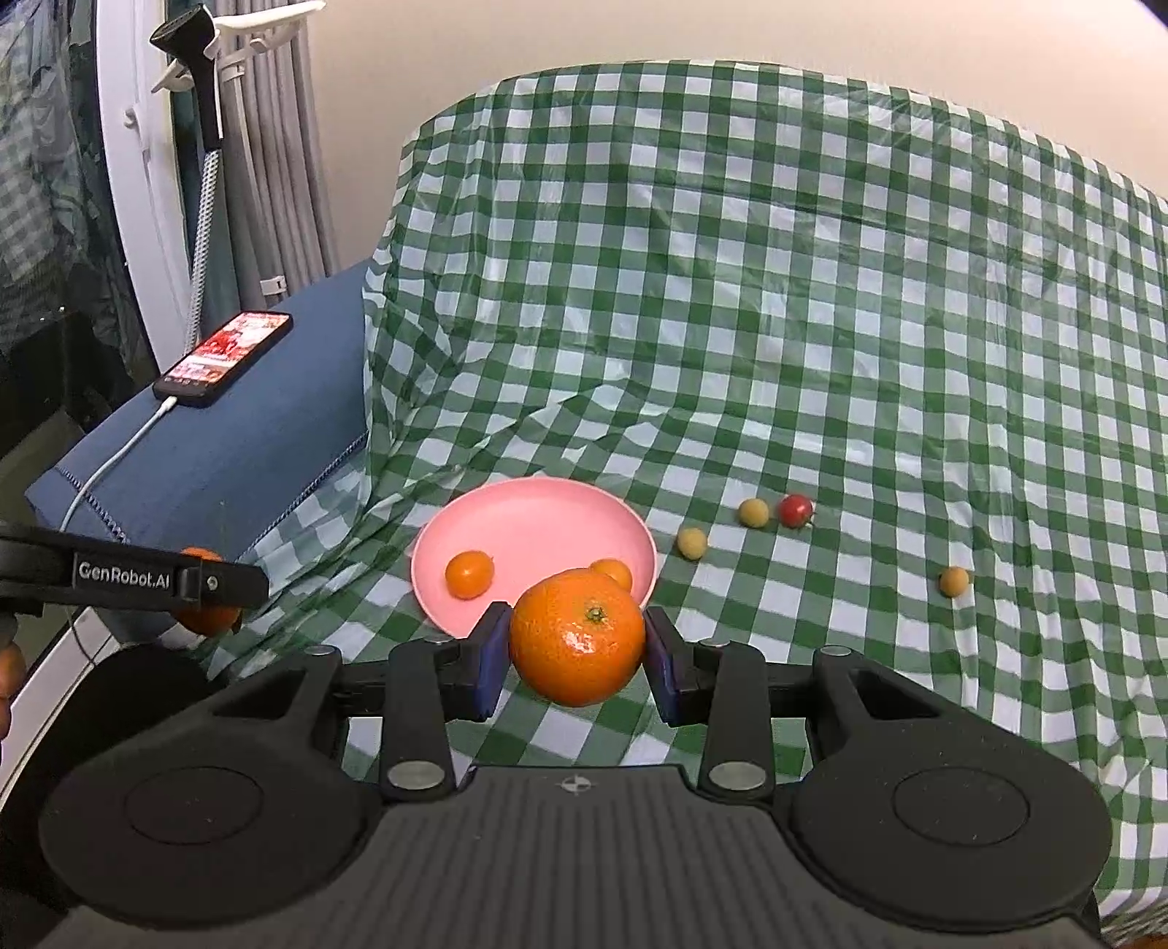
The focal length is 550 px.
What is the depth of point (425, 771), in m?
0.058
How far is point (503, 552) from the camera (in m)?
0.464
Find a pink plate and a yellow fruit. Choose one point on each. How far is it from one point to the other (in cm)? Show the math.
Pink plate: pixel (537, 525), depth: about 48.8 cm
Yellow fruit: pixel (752, 512), depth: about 48.5 cm
Offset across the image: about 19.7 cm
Depth offset = 48.8 - 48.5 = 0.3 cm
Total distance = sqrt(offset across the image^2 + depth offset^2) = sqrt(19.7^2 + 0.3^2) = 19.7 cm
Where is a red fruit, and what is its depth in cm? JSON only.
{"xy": [796, 509], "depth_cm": 47.8}
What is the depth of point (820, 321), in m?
0.597
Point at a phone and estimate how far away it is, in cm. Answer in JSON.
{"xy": [201, 377], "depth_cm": 39.3}
